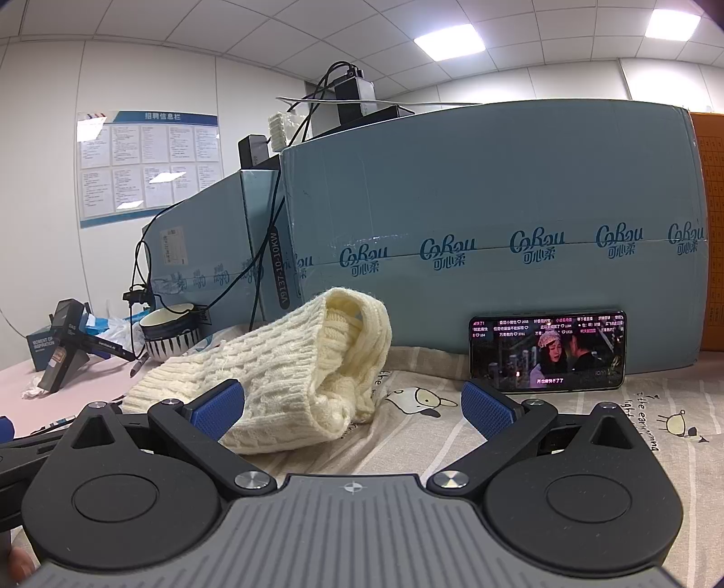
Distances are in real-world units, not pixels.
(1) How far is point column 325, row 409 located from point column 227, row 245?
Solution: about 13.1 in
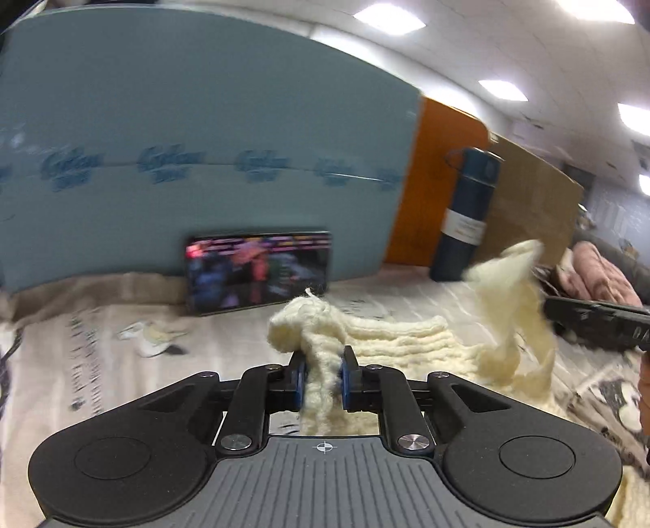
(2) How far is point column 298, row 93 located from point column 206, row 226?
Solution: about 5.9 in
